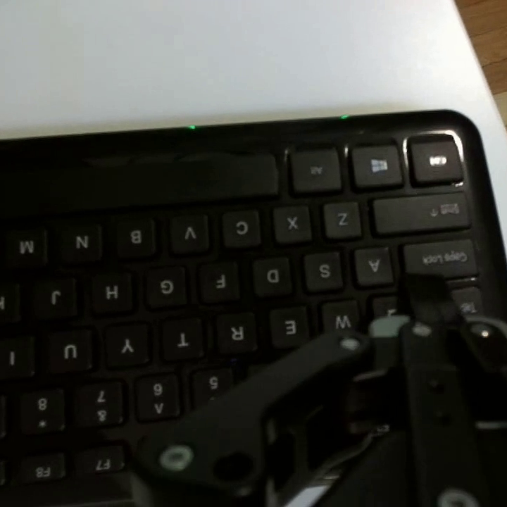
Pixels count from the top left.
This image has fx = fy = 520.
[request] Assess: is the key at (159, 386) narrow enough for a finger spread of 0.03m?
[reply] Yes.
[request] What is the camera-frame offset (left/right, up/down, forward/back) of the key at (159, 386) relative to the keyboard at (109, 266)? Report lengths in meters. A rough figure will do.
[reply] 0.02m right, 0.04m down and 0.01m back.
